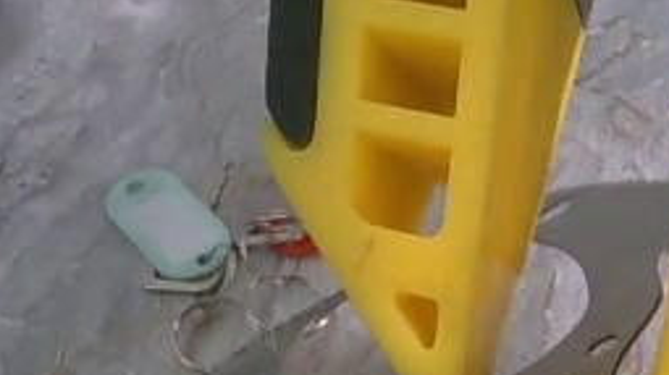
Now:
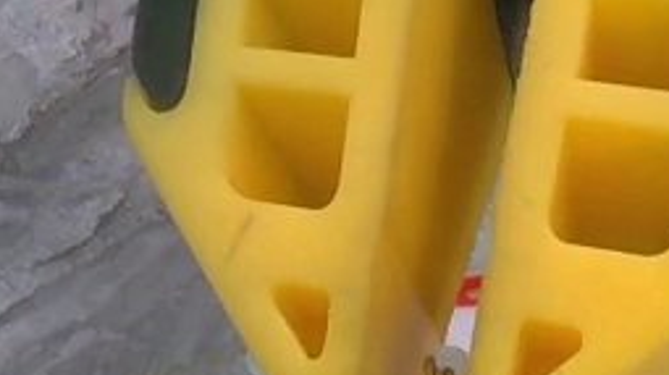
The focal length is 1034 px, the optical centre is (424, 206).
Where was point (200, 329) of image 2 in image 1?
[105, 303]
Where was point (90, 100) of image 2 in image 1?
out of view
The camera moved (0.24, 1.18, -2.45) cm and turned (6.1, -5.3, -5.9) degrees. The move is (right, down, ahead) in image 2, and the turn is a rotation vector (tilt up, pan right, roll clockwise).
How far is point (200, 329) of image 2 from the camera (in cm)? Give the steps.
In image 1: (105, 303)
Lens distortion: small
With the camera's turn undone = (105, 303) rotated by (-6.1, 5.3, 5.9) degrees = (190, 383)
Shift in y = 383 - 329 = 54 px
Pixels from centre = 383 - 206 = 177 px
Depth = (focal length × move down - pixels from centre × move ahead) / shift = (1034 × 1.18 - 177 × (-2.45)) / 54 = (1220.12 - (-433.65)) / 54 = 1653.77 / 54 = 30.6 cm
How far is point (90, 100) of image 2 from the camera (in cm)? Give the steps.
In image 1: out of view, so can't triangulate
Depth by eye ≈ 39.2 cm
